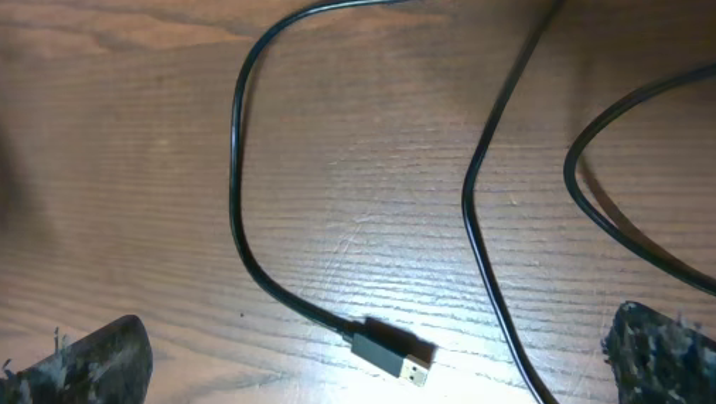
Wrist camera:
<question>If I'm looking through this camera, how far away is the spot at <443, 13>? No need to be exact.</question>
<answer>20 cm</answer>
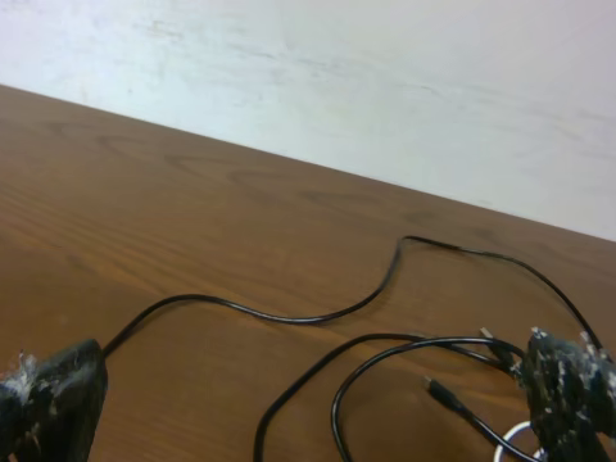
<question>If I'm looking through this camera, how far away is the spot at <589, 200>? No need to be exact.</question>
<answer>54 cm</answer>
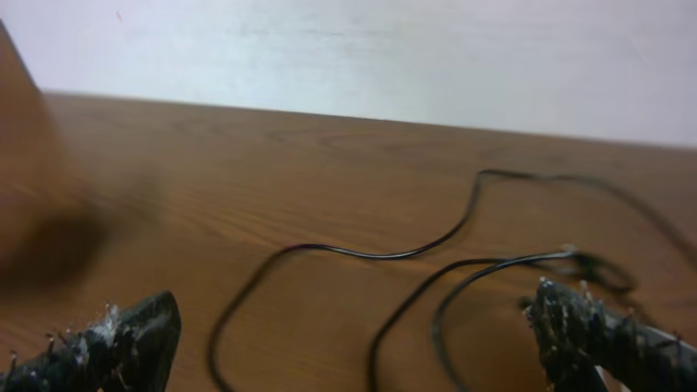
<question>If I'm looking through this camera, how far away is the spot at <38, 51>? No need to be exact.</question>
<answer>77 cm</answer>
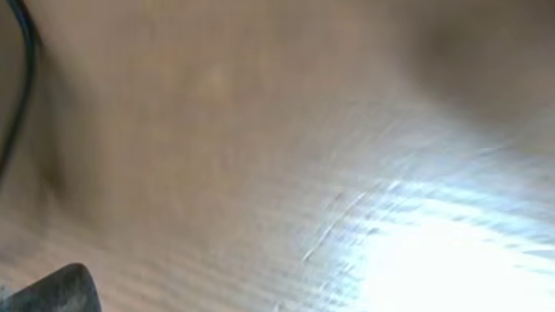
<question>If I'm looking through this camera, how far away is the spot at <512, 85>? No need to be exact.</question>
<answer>14 cm</answer>
